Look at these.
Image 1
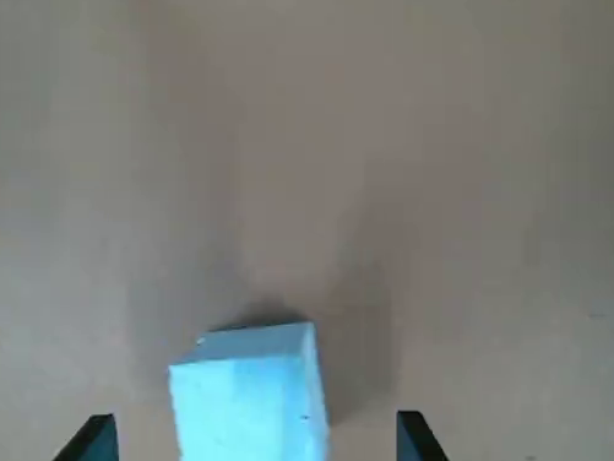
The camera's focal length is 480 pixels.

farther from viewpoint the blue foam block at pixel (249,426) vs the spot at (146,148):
The spot at (146,148)
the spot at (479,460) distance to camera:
24.3 cm
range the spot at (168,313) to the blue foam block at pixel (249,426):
8.8 cm
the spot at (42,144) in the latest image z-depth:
25.5 cm
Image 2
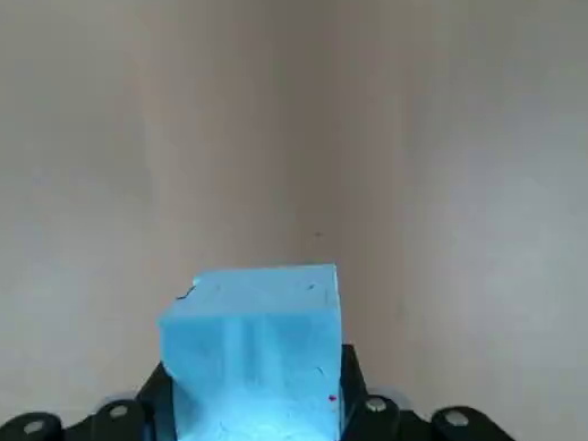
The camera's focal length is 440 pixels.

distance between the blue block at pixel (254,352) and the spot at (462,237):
29.8 cm
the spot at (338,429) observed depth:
12.8 cm
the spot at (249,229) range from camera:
37.8 cm
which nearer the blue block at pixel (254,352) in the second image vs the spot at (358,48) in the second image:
The blue block at pixel (254,352) in the second image
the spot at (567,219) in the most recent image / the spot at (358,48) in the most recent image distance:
22.9 cm
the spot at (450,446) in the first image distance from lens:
24.4 cm
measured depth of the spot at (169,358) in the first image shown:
25.2 cm
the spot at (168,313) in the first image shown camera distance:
25.1 cm
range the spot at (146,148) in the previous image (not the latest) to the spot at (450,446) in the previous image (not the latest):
22.4 cm
